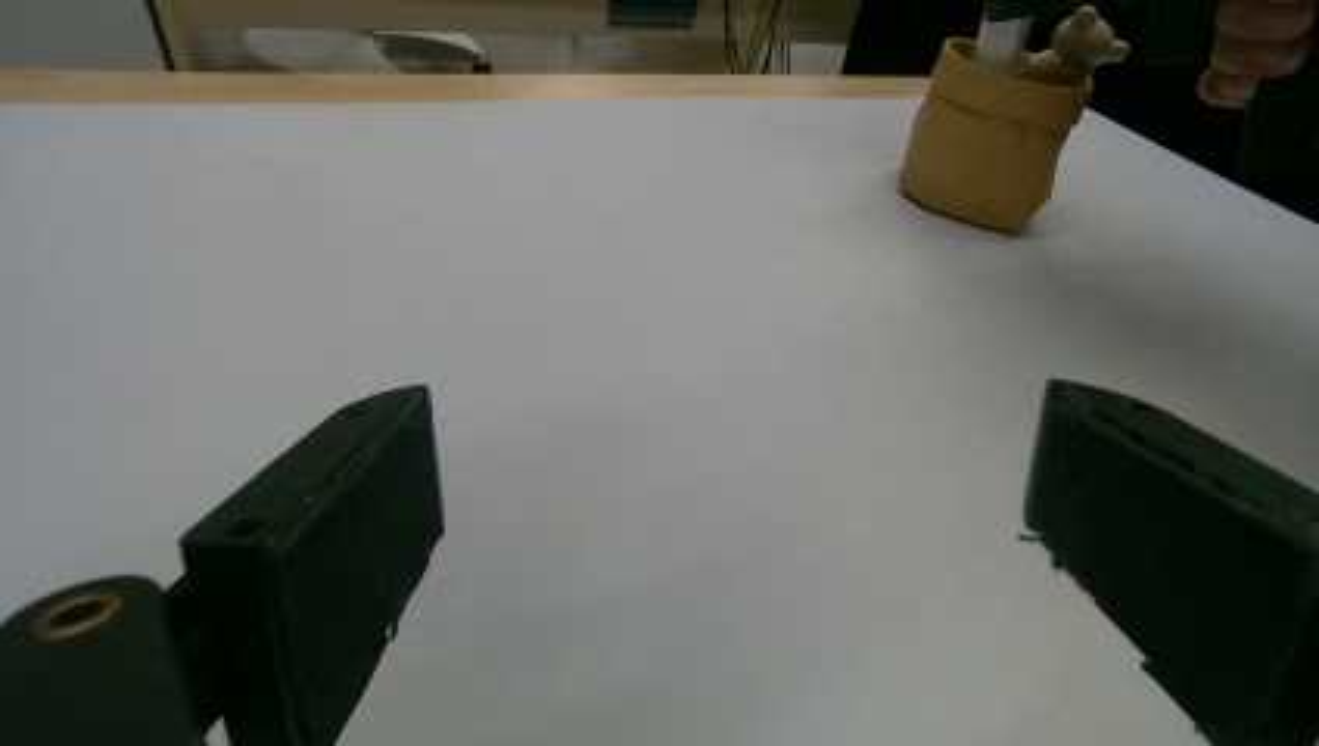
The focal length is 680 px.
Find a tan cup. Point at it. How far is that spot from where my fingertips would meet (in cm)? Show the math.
Where the fingertips would meet: pixel (718, 418), depth ≈ 11.4 cm
Tan cup: pixel (990, 128), depth ≈ 33.5 cm
Forward = object depth − fingertip depth = 33.5 − 11.4 = 22.1 cm
Right of the fingertips ≈ 15.5 cm
Down from the fingertips ≈ -13.0 cm
Distance = √(forward² + right² + down²) = √(22.1² + 15.5² + (-13.0)²) = 30.0 cm
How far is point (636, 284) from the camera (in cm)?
27.5
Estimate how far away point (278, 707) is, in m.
0.061
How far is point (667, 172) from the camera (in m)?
0.356
